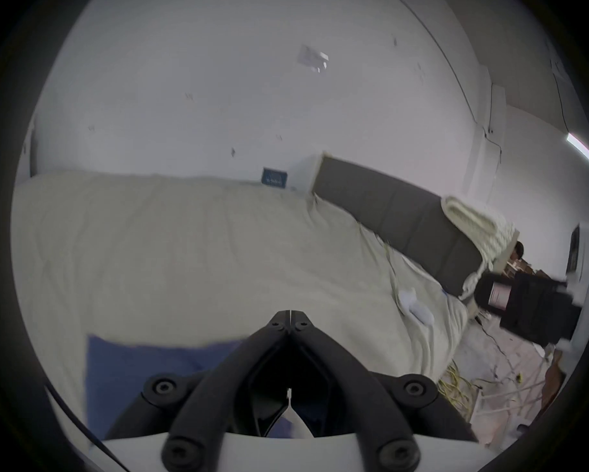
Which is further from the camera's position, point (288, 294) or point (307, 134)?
point (307, 134)

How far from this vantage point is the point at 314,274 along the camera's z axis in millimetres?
447

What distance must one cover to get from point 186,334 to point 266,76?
1268 millimetres

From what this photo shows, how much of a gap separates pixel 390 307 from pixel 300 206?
0.630m

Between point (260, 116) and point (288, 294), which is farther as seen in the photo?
point (260, 116)

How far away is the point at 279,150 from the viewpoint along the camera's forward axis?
1.118 m

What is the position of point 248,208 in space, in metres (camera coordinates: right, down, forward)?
(-0.176, -0.105, 0.685)

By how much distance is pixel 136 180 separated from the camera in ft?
2.026

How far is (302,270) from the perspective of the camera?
445 millimetres

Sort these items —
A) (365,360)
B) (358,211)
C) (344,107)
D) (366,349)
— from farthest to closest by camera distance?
(344,107) > (358,211) > (366,349) > (365,360)

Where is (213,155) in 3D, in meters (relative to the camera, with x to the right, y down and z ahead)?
(-0.480, -0.482, 0.954)

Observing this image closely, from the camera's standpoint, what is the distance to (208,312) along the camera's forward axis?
10.28 inches

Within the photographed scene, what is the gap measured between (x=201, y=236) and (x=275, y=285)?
0.230 meters

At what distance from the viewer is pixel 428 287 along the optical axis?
1.647 feet

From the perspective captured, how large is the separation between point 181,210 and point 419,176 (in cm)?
242.0

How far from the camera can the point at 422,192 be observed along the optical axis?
595mm

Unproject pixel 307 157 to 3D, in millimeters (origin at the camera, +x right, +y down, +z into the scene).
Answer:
(94, -559, 1223)

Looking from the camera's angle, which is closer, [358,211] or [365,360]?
[365,360]

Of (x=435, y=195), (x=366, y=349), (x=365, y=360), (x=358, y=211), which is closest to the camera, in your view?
(x=365, y=360)

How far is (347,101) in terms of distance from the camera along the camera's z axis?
110.4cm

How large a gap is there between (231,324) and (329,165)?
1092mm

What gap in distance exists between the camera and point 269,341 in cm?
7.7

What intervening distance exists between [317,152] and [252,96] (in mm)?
598
